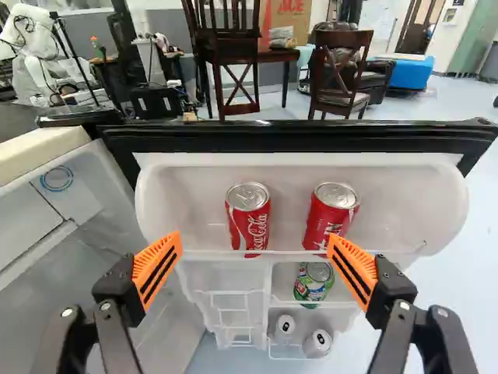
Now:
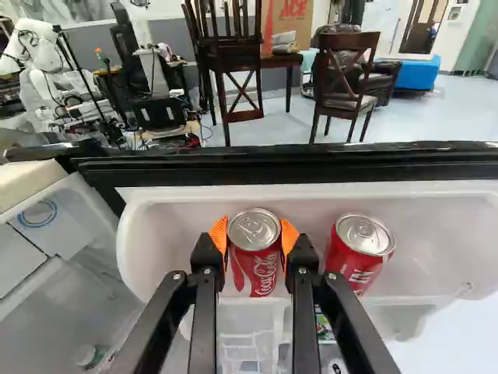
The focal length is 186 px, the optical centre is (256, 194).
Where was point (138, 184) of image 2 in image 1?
[152, 150]
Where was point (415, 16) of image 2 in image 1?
[411, 17]
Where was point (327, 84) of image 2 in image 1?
[322, 80]
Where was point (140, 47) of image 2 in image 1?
[138, 36]
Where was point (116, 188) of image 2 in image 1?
[133, 154]
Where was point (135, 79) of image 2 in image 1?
[132, 69]
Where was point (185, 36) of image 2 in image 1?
[183, 27]
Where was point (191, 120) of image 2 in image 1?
[187, 111]
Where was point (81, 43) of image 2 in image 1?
[77, 30]
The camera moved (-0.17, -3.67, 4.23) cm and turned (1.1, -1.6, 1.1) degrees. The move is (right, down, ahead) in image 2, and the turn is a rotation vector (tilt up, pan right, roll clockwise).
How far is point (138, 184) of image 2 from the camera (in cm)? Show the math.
Match in image 1: (152, 150)
Lens distortion: small
Corrected for the turn = (152, 150) rotated by (-1.1, 1.6, -1.1) degrees = (158, 156)
Disparity in y = 156 - 184 = -28 px
Pixels from centre = 156 - 194 = -38 px
Depth = (focal length * move down - pixels from centre * move ahead) / disparity = (186 * (-3.67) - (-38) * 4.23) / (-28) = (-682.62 - (-160.74)) / (-28) = -521.88 / (-28) = 18.6 cm
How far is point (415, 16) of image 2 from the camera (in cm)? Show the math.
Match in image 1: (411, 17)
Lens distortion: too large to triangulate
Depth ~ 498.6 cm
